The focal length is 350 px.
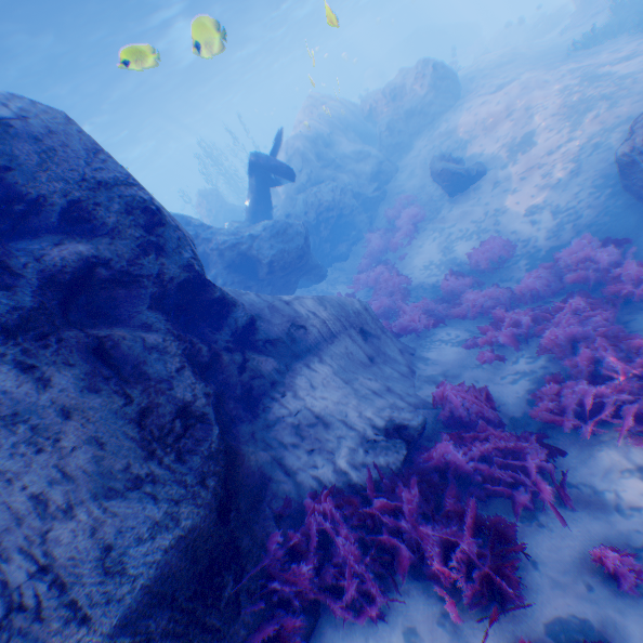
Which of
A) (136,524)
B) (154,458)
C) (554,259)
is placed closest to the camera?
(136,524)

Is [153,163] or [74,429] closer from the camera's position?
[74,429]

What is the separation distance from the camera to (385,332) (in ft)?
26.9

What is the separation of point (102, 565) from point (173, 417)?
4.56 feet

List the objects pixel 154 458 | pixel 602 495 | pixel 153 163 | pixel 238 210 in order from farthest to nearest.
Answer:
pixel 153 163 → pixel 238 210 → pixel 602 495 → pixel 154 458

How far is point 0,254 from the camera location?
3.48m

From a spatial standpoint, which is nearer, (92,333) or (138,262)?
(92,333)

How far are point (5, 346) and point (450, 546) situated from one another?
4.82 metres

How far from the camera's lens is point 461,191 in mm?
13695

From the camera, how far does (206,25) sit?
19.0 feet

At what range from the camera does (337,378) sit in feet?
21.3

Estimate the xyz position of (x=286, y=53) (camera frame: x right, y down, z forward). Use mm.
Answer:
(-4498, -34711, 43959)

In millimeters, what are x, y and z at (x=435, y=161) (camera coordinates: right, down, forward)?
(4476, -6252, 13226)

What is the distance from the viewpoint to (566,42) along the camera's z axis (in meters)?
18.7

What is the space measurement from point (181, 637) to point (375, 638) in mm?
1793

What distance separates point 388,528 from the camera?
4063 mm

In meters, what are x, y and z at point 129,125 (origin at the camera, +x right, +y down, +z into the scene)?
(-17.96, -18.46, 32.48)

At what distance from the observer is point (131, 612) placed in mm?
2663

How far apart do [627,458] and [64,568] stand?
6033 millimetres

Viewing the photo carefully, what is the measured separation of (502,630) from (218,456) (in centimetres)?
320

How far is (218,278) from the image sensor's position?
12095mm

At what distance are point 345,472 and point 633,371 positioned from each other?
432 centimetres

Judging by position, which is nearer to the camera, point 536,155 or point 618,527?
point 618,527
